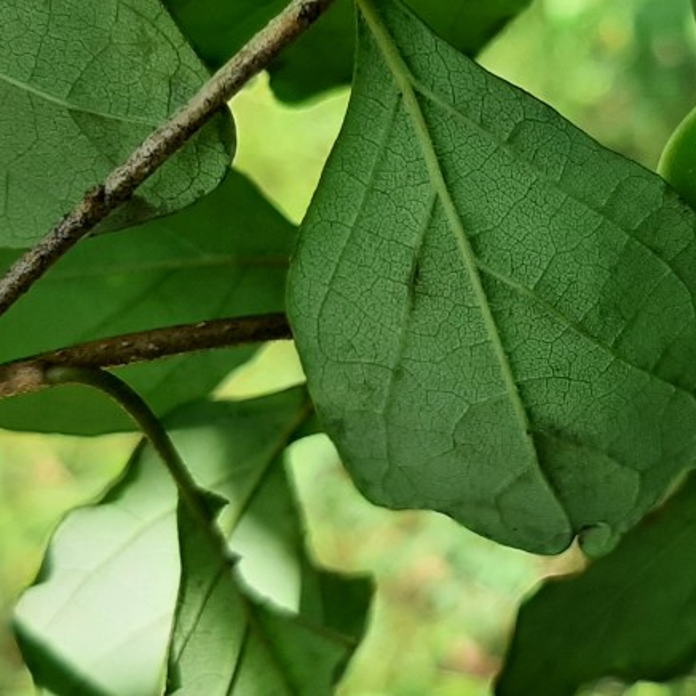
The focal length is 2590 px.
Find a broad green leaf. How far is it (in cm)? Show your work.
Position in the image: (500, 305)
Opposite edges: (361, 31), (618, 532)
Span in the image = √((618 - 361)² + (532 - 31)²) = 563 px
True span ≈ 3.4 cm
Depth = focal length × true span / span in the image = 2590 × 3.4 / 563 = 15.6 cm
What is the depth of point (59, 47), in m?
0.154
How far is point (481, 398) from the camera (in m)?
0.154
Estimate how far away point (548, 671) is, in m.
0.199
